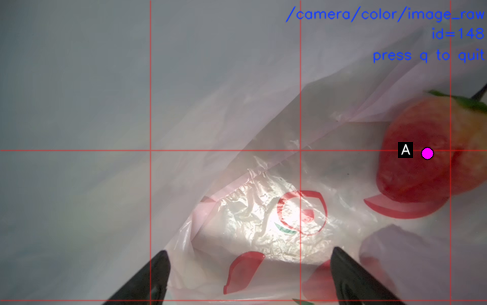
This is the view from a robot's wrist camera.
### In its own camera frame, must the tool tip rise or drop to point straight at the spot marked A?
up

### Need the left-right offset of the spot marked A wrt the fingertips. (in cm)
right by 14.0

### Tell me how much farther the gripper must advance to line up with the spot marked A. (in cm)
5.7

